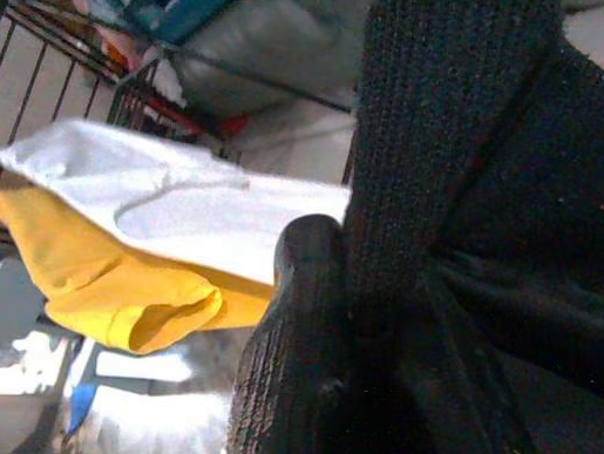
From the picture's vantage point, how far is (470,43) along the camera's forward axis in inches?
2.24

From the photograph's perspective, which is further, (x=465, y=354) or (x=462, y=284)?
(x=462, y=284)

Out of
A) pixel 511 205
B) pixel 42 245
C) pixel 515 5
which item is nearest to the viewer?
pixel 515 5

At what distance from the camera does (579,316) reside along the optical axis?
0.296 feet

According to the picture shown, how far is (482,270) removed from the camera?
91mm

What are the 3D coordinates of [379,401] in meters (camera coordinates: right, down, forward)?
(0.011, 0.024, 0.065)

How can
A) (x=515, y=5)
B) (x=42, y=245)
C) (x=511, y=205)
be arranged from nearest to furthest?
1. (x=515, y=5)
2. (x=511, y=205)
3. (x=42, y=245)

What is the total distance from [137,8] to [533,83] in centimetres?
119.0

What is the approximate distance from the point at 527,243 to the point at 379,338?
0.138ft

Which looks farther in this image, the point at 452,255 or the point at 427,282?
the point at 452,255

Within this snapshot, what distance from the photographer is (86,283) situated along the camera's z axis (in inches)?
15.73

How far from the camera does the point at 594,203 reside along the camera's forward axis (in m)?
0.084

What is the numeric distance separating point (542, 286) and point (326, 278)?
5.0cm

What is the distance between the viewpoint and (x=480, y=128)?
60 mm

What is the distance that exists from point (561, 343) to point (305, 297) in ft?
0.192

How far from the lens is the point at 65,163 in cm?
51.9

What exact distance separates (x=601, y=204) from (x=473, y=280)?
27 millimetres

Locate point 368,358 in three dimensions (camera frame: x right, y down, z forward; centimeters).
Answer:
(0.9, 1.8, 6.6)

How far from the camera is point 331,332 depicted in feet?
0.202

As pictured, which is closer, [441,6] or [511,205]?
[441,6]

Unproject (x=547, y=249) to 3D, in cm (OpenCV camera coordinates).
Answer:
(4.8, 0.4, 9.1)

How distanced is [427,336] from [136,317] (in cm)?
34.7

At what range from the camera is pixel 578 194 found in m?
0.083
